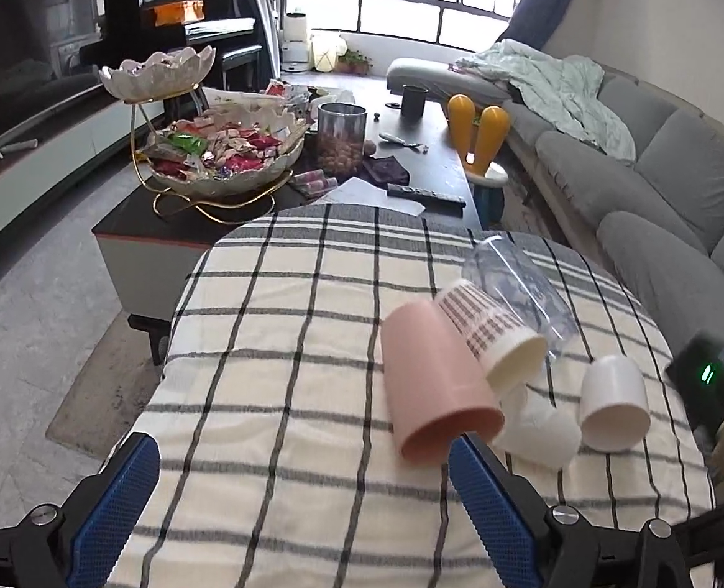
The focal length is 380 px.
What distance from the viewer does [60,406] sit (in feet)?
2.27

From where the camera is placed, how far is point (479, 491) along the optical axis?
8.9cm

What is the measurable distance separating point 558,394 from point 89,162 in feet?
6.34

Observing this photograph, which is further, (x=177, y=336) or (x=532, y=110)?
(x=532, y=110)

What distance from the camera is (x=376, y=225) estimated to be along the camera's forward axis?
468 millimetres

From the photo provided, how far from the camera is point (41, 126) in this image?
3.899ft

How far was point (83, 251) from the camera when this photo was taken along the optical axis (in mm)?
1136

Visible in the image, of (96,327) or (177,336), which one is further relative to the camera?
(96,327)

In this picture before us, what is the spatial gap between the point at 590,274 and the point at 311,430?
0.43 m

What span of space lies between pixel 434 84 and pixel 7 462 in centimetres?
266.3

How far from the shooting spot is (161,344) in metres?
0.80

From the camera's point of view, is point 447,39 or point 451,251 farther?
point 447,39

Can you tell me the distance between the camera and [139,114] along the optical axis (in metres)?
1.67

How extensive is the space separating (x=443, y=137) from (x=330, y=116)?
0.53 metres

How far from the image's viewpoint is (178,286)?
61.8 cm

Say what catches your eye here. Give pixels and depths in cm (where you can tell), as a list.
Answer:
- grey sofa (682,189)
- snack stand (222,158): 58.1 cm
- pink cup (433,382): 22.9 cm
- clear plastic bottle (514,289)
- cloth (284,382): 28.6 cm

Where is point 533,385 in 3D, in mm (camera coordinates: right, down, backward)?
(160, 79, -320)

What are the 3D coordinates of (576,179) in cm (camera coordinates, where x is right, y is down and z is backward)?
(77.2, -41.5, -116.6)
